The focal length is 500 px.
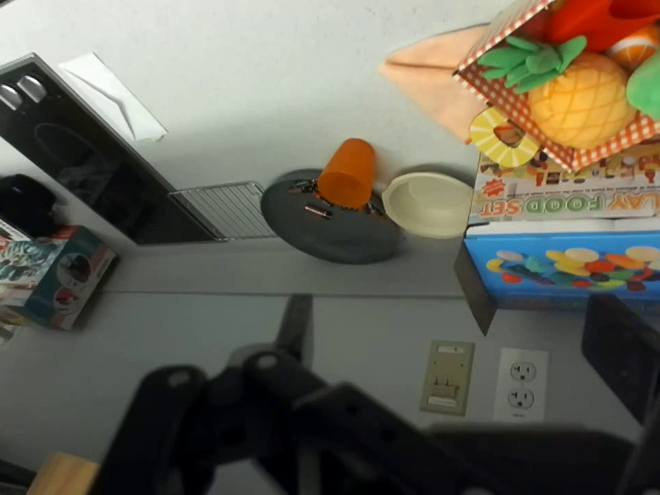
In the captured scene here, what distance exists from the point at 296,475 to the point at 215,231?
1053 millimetres

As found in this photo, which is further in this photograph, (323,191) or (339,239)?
(339,239)

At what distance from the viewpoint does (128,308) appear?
128.1 cm

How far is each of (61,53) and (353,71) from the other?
1.534 ft

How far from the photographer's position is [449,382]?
2.539ft

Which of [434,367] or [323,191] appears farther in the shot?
[434,367]

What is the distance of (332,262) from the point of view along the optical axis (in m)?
1.045

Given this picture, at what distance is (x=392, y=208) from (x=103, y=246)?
0.894 m

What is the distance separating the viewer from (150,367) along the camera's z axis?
112.0cm

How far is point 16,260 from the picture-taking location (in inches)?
52.40

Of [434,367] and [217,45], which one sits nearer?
[217,45]

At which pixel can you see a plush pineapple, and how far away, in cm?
(582, 104), 45.6 cm

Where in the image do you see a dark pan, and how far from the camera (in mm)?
[331, 237], 949 mm

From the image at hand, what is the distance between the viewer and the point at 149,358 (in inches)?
44.79

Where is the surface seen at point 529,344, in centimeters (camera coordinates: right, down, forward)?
(30.1, 14.6, 75.2)

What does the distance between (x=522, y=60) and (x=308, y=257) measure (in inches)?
27.76

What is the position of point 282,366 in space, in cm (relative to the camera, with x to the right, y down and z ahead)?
(-1.1, 2.7, 11.4)

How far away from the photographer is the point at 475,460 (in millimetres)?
83

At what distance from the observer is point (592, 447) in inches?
3.50
